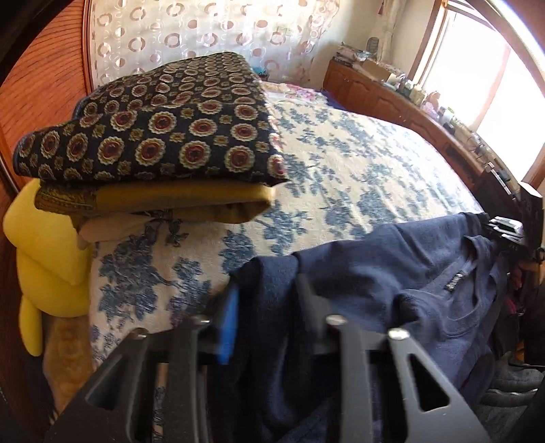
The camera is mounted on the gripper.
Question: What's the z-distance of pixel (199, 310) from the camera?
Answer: 114 millimetres

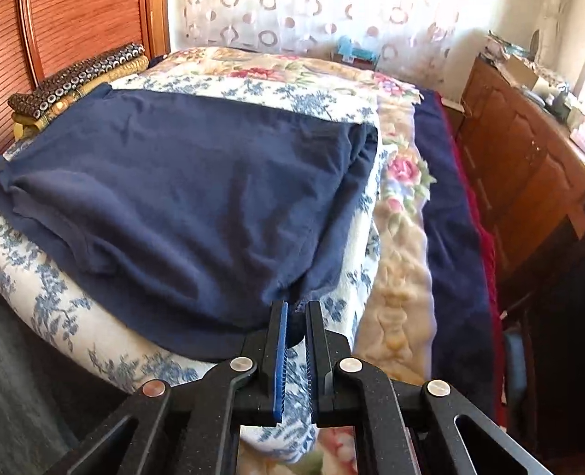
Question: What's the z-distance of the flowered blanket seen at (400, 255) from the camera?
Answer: 576 millimetres

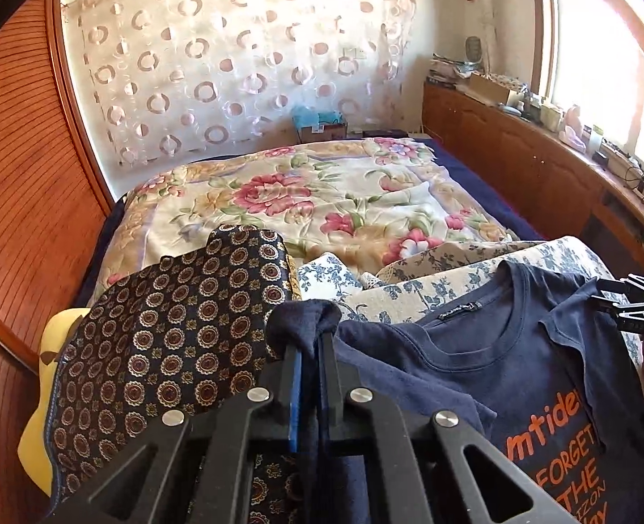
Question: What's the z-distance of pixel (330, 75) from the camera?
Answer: 1524 millimetres

